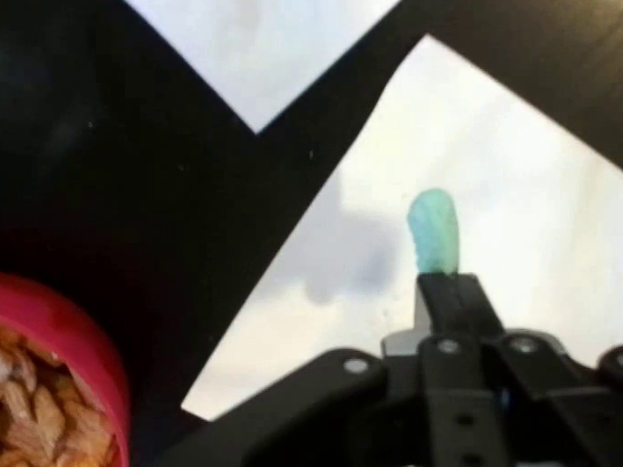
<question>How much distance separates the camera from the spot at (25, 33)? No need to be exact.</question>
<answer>about 22 cm</answer>
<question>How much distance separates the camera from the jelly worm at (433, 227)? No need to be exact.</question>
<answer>about 17 cm</answer>
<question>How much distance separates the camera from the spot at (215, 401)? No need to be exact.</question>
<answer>about 27 cm</answer>
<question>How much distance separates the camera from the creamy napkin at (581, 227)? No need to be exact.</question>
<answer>about 24 cm</answer>
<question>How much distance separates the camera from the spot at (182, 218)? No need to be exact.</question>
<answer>about 24 cm</answer>
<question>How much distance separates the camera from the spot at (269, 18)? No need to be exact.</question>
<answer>about 21 cm</answer>
